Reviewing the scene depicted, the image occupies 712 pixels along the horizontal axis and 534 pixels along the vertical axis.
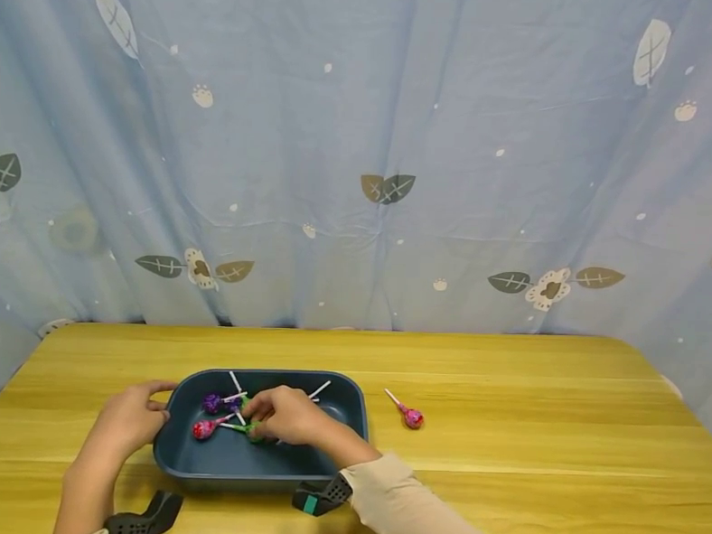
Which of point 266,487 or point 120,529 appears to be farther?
point 266,487

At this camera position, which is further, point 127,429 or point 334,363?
point 334,363

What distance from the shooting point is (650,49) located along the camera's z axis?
1.712 ft

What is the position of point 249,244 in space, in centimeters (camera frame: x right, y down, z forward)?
(-16.0, -3.6, 63.0)

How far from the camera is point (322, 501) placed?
1.274 ft

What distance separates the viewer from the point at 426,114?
0.532m

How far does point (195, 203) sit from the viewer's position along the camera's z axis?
0.582 metres

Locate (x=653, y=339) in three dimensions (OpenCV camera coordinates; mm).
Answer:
(468, 128, 709)

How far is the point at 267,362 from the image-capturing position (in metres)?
0.658

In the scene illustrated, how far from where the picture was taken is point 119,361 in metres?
0.636

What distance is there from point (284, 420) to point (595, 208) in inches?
21.64

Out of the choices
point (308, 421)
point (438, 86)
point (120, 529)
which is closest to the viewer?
point (120, 529)

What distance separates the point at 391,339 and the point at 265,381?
0.827 ft

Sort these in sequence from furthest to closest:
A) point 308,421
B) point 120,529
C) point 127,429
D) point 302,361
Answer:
point 302,361 → point 308,421 → point 127,429 → point 120,529

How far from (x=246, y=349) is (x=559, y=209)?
521 millimetres

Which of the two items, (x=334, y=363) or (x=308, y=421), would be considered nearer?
(x=308, y=421)

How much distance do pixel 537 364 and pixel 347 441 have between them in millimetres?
405

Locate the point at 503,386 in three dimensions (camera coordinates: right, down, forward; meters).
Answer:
(0.223, 0.202, 0.658)

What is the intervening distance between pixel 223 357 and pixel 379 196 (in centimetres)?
37.0

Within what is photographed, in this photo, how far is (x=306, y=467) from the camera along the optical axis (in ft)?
1.628

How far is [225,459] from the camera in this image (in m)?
0.510

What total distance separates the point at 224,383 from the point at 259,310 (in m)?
0.175

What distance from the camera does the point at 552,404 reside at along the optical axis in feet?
2.098
